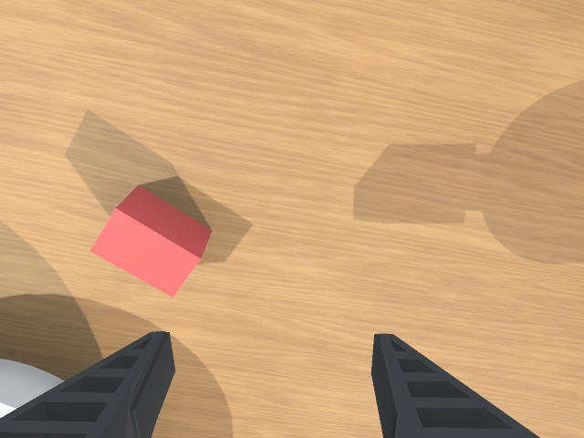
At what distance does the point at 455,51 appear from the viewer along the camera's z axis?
0.175 m

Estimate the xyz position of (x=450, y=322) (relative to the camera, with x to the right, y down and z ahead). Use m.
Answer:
(0.085, 0.056, 0.232)

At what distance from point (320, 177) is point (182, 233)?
0.068m

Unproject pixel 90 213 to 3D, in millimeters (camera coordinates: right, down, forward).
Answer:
(-97, -2, 207)

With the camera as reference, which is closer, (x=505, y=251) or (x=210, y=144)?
(x=210, y=144)

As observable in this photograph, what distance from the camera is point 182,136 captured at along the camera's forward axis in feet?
0.626

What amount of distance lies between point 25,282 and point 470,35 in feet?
0.792

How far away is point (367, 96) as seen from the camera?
0.183 meters

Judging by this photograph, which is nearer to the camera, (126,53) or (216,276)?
(126,53)

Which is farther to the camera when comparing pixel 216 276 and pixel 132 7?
pixel 216 276

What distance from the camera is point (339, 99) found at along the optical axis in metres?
0.184

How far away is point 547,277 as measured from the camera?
21.9 cm

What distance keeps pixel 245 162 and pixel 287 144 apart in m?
0.021

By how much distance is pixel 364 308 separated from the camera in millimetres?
228

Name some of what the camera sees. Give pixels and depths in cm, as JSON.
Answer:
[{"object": "block", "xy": [152, 241], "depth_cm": 18.1}]

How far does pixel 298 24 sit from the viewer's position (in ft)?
0.563

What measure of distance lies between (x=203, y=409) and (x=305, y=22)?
221 mm

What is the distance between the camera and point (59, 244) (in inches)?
8.43
